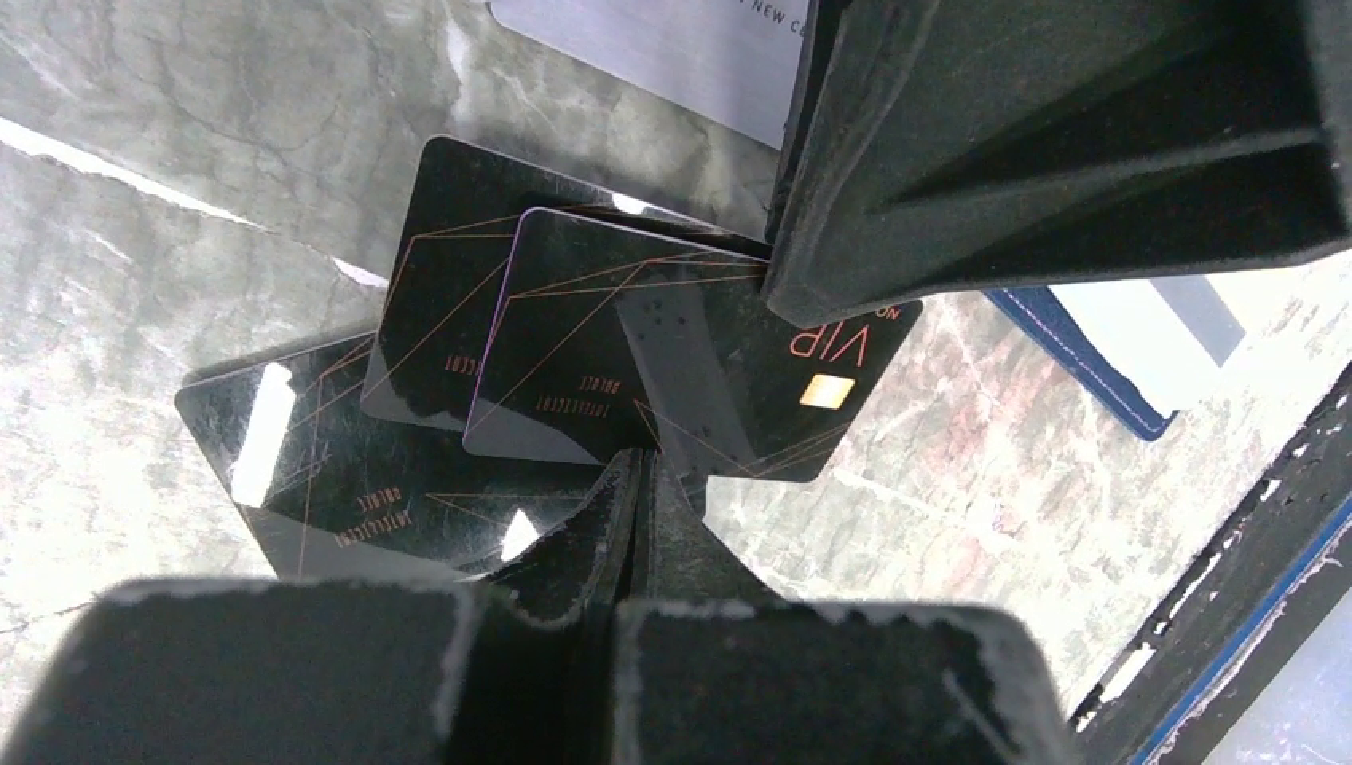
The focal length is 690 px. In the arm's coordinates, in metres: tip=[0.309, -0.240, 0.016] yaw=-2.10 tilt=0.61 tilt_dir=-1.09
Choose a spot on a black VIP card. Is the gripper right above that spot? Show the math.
Black VIP card: pixel (364, 494)
Where the gripper would land: (635, 452)
Offset right in the image ≈ -0.057 m
Offset up in the image ≈ 0.002 m
Image right, in the arm's axes = (cos(yaw), sin(yaw)) = (cos(-2.10), sin(-2.10)) = (-0.505, -0.863)
Image up, in the arm's axes = (-sin(yaw), cos(yaw)) = (0.863, -0.505)
Move = offset right * image right + offset up * image up = -0.057 * (-0.505, -0.863) + 0.002 * (0.863, -0.505) = (0.031, 0.048) m
Target = tip + move = (0.309, -0.240) + (0.031, 0.048) = (0.340, -0.192) m
Distance to move = sqrt(0.031^2 + 0.048^2) = 0.057 m
Lined up (within 0.02 m)? 0.057 >= 0.02, so no
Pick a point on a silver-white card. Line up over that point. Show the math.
Silver-white card: pixel (707, 51)
Where the gripper would land: (635, 452)
Offset right in the image ≈ 0.013 m
Offset up in the image ≈ 0.081 m
Image right, in the arm's axes = (cos(yaw), sin(yaw)) = (cos(-2.10), sin(-2.10)) = (-0.505, -0.863)
Image up, in the arm's axes = (-sin(yaw), cos(yaw)) = (0.863, -0.505)
Move = offset right * image right + offset up * image up = 0.013 * (-0.505, -0.863) + 0.081 * (0.863, -0.505) = (0.063, -0.052) m
Target = tip + move = (0.309, -0.240) + (0.063, -0.052) = (0.372, -0.292) m
Distance to move = sqrt(0.063^2 + (-0.052)^2) = 0.082 m
Lined up before the move (within 0.02 m)? 0.082 >= 0.02, so no
